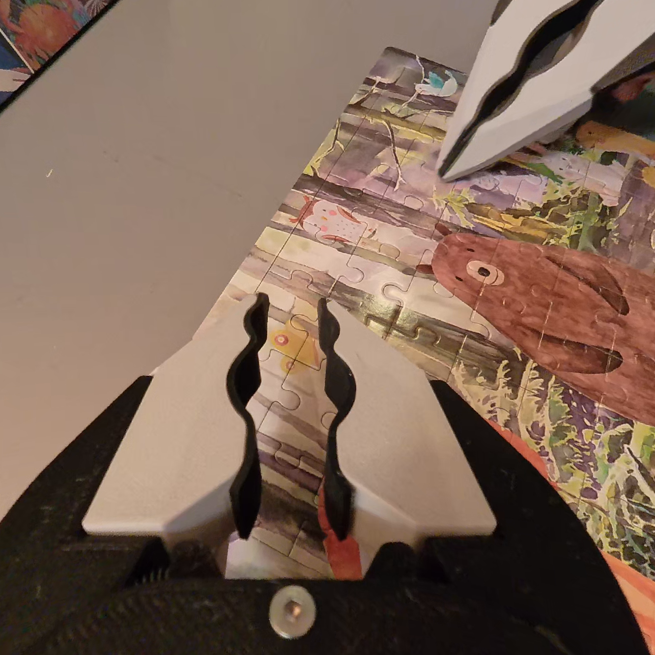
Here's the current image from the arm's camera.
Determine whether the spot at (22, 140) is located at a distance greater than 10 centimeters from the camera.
Yes
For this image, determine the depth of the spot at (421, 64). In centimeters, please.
About 26 centimeters
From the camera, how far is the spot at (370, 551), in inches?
About 3 inches
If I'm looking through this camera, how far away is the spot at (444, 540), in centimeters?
About 6 centimeters
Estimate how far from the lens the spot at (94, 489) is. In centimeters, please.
About 7 centimeters
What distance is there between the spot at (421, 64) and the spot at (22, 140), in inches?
About 9 inches
